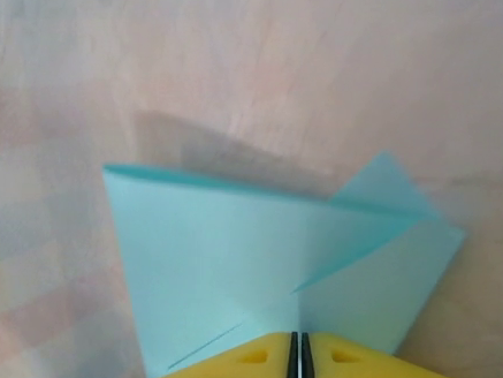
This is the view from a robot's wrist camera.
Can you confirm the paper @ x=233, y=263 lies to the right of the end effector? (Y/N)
N
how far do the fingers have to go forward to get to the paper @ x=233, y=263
About 0.5 in, forward only.
